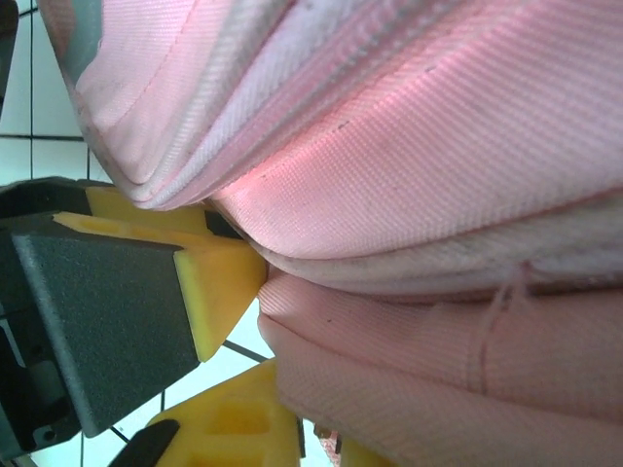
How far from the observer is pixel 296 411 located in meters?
0.066

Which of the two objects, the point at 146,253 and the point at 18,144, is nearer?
the point at 146,253

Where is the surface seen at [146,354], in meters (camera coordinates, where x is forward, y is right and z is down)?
(0.103, -0.045, 0.032)

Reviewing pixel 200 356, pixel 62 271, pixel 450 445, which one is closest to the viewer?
pixel 450 445

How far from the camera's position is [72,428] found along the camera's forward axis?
10.5cm

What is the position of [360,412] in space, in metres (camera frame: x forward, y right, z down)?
(0.063, 0.008, 0.029)

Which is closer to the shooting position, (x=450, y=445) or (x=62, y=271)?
(x=450, y=445)

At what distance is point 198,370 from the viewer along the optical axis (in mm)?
211

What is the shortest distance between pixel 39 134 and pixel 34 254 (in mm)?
291

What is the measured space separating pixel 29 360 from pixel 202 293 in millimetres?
46

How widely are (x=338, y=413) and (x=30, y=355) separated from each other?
8.2 cm

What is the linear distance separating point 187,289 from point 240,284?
0.067ft

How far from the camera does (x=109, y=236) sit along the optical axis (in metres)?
0.098

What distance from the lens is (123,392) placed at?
10.3 centimetres

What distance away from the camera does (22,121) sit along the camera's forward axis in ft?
1.087

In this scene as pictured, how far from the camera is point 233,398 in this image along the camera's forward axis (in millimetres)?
70

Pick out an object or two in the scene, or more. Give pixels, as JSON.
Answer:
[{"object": "bag", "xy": [390, 340]}]

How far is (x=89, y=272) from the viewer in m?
0.093
